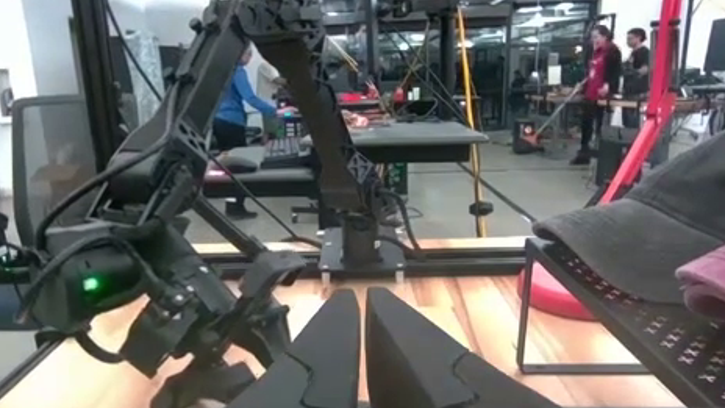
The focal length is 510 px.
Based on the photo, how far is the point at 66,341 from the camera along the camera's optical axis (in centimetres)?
56.7

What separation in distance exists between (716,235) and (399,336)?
31.9 cm

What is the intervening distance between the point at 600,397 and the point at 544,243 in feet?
0.511

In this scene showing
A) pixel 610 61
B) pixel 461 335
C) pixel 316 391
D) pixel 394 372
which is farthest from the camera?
pixel 610 61

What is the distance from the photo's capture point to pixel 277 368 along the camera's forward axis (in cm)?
6.6

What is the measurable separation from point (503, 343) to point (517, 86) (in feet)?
16.013

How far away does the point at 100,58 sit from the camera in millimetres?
667

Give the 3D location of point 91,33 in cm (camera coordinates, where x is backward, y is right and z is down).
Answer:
(-65.7, -36.6, -23.0)

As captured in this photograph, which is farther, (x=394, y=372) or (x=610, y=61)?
(x=610, y=61)

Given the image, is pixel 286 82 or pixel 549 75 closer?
pixel 286 82

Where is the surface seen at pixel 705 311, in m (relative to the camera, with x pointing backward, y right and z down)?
(-0.283, 0.181, 0.058)

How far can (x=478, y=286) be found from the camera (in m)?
0.714

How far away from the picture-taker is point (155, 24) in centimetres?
466.7

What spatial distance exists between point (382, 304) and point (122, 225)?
0.345 meters

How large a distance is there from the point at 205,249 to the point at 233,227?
116mm

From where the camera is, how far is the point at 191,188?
418 mm

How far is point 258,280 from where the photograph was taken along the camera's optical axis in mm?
382

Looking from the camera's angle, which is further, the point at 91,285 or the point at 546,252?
the point at 546,252

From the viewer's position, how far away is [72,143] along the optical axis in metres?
1.624

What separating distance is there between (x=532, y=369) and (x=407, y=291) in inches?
8.94

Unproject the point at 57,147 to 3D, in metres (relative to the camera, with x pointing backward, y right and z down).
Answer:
(-1.588, -1.011, -0.187)

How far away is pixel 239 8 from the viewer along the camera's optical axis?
47.6 cm

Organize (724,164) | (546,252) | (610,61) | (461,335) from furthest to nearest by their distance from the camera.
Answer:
(610,61)
(461,335)
(546,252)
(724,164)
